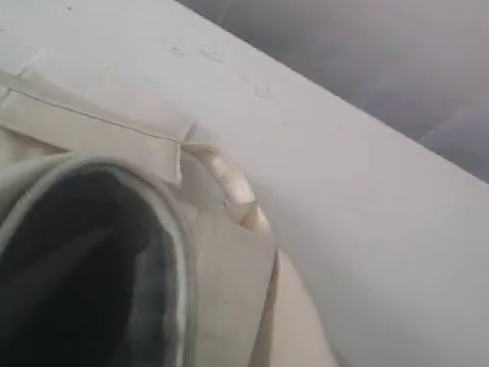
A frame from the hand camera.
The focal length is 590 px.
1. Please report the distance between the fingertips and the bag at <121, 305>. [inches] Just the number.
1.6
